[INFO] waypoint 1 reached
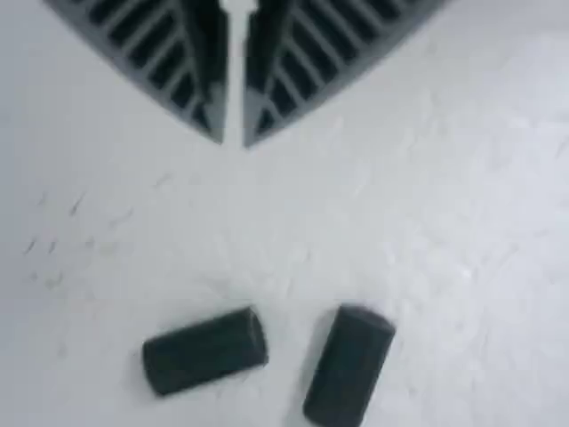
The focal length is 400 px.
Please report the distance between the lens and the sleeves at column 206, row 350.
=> 221 millimeters.
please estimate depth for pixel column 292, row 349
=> 238 millimeters.
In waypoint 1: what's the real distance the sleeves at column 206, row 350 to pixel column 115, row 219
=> 98 millimeters.
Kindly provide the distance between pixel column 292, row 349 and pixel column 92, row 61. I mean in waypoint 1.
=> 223 millimeters.
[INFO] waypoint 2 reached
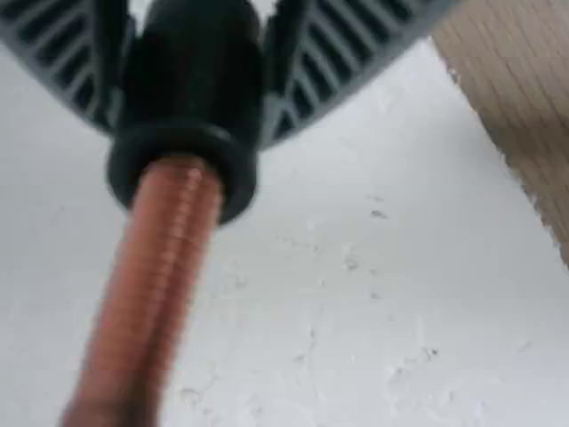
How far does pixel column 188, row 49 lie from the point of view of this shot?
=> 63 millimeters.
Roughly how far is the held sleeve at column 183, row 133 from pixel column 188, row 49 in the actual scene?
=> 16 millimeters.
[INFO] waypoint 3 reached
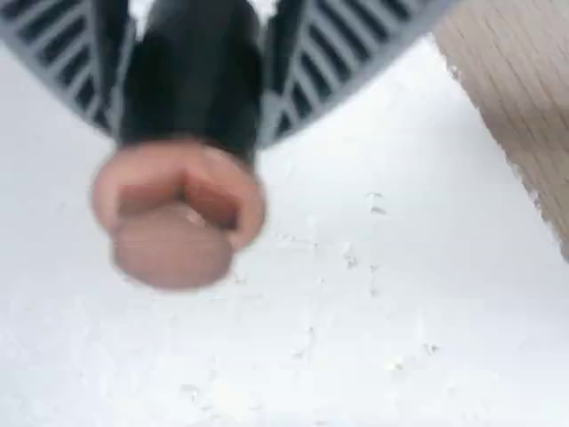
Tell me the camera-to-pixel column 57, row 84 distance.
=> 103 millimeters.
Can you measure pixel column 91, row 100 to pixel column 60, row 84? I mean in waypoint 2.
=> 5 millimeters.
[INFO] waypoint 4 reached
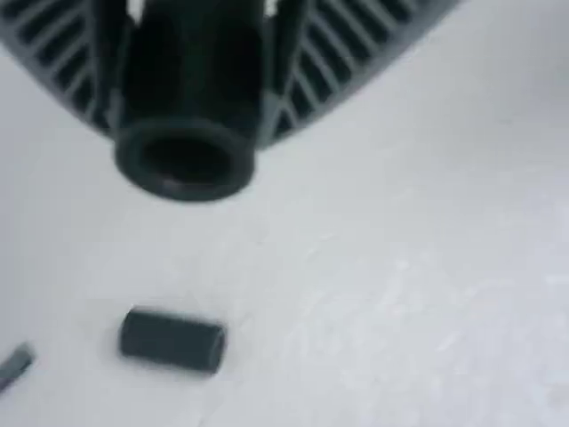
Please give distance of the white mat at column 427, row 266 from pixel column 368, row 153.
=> 98 millimeters.
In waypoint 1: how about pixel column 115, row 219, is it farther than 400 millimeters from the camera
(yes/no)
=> No.
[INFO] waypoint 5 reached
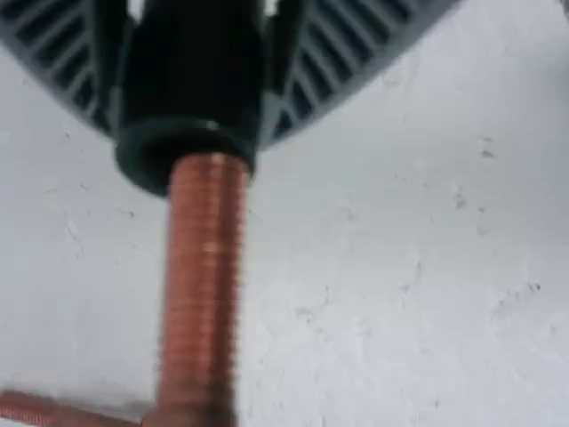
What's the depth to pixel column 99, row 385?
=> 210 millimeters.
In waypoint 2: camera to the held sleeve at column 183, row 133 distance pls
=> 56 millimeters.
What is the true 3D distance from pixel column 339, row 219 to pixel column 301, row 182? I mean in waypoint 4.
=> 40 millimeters.
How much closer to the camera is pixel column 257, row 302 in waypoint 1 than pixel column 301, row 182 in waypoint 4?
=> 56 millimeters.
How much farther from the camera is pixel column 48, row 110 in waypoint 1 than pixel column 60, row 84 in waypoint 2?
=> 199 millimeters.
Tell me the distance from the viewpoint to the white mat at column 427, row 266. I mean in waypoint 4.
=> 311 millimeters.
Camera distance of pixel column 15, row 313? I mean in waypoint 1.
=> 241 millimeters.
